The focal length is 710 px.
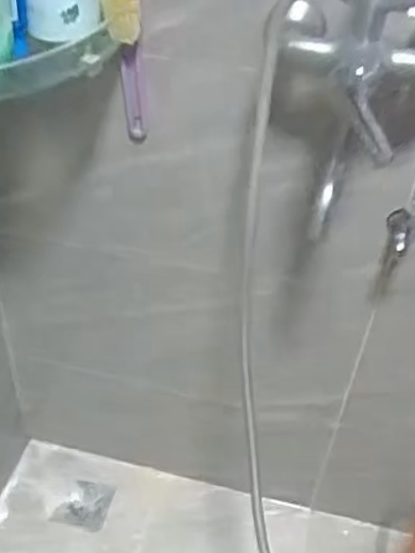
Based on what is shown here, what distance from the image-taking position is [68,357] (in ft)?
4.180

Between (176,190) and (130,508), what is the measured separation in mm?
739

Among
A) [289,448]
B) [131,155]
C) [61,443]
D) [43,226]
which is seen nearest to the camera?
[131,155]

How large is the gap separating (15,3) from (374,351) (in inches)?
28.24

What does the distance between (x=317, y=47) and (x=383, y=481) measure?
0.864 meters

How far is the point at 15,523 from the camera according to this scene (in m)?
1.371

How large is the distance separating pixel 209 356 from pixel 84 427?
358 mm

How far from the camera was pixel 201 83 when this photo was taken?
2.857 feet

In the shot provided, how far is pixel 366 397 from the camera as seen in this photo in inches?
47.02

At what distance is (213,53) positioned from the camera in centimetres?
83.6

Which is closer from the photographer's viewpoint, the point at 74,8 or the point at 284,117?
the point at 74,8

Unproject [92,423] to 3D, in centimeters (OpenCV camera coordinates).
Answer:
(-23.3, 29.6, 139.2)

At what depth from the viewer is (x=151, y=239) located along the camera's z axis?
42.13 inches

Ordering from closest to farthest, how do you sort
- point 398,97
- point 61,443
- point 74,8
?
point 74,8, point 398,97, point 61,443

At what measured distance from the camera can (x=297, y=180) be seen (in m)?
0.916

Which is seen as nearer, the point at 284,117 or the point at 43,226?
the point at 284,117

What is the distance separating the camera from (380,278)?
988mm

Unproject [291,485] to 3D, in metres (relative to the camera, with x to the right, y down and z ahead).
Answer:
(0.164, 0.414, 1.390)

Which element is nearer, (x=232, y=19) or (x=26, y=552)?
(x=232, y=19)

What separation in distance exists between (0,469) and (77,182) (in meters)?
0.749

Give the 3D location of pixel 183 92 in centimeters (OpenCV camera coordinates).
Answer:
(-3.1, -22.0, 87.8)

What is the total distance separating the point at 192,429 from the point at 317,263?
1.659ft

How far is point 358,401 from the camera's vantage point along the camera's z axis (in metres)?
1.201
